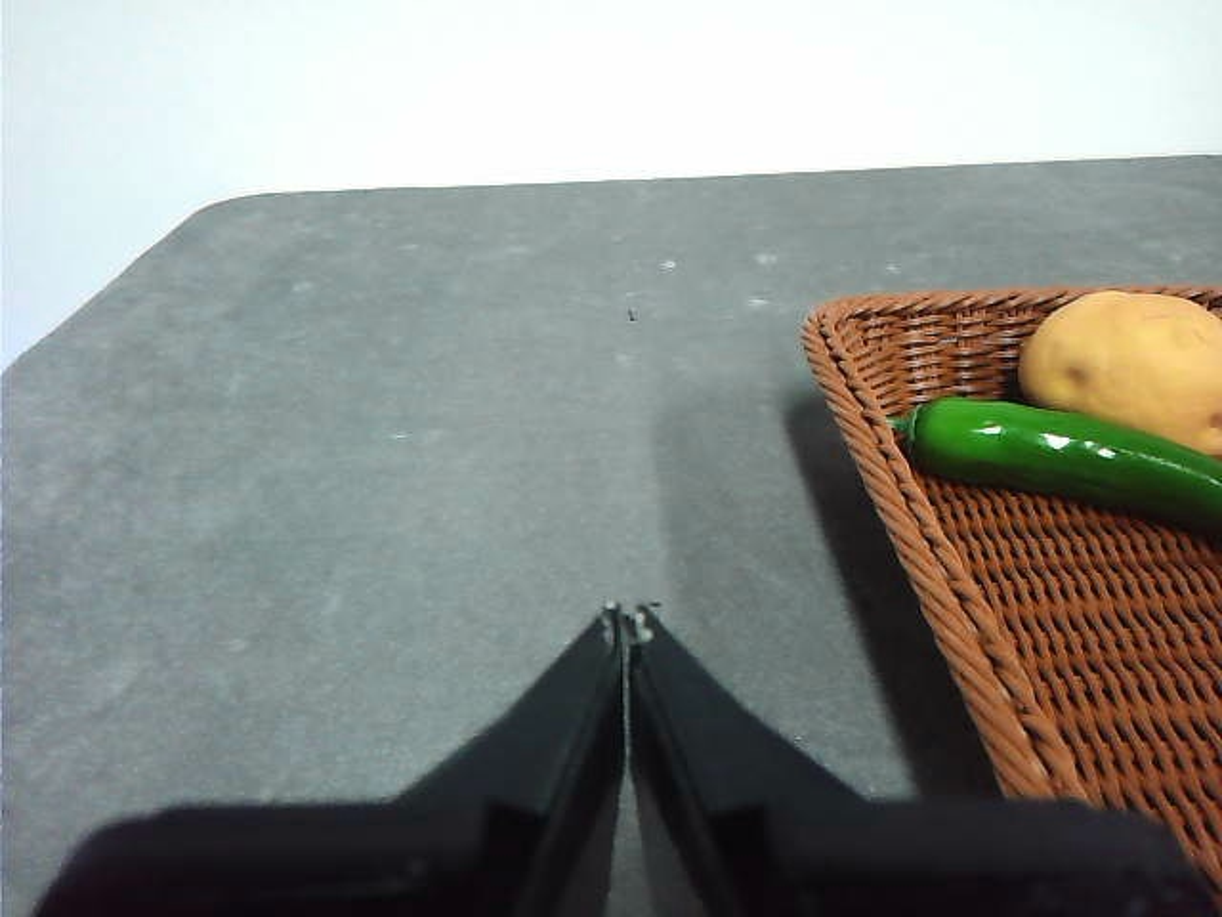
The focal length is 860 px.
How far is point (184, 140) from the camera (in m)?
0.703
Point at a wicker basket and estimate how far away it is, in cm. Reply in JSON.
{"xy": [1075, 616], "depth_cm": 28.0}
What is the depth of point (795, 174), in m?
0.727
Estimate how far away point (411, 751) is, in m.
0.259
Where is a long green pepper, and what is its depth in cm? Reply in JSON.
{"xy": [995, 444], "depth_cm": 32.4}
